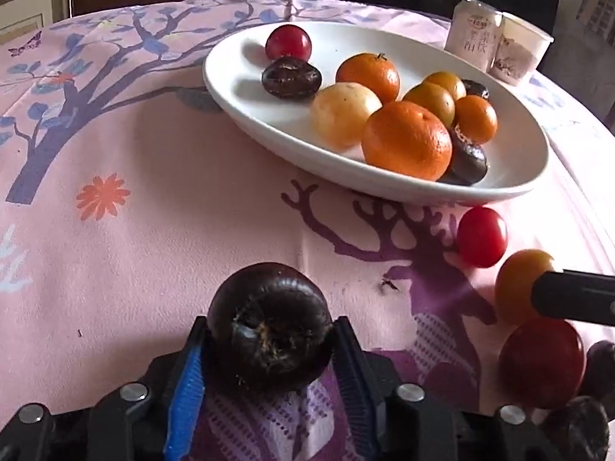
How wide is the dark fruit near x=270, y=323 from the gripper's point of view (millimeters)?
38 millimeters
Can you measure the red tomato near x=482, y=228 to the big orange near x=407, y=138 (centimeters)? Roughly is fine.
6 centimeters
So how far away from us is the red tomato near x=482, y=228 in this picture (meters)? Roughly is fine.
0.14 meters
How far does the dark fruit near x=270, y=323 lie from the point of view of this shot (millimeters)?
104 millimeters
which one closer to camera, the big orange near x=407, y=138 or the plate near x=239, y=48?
the big orange
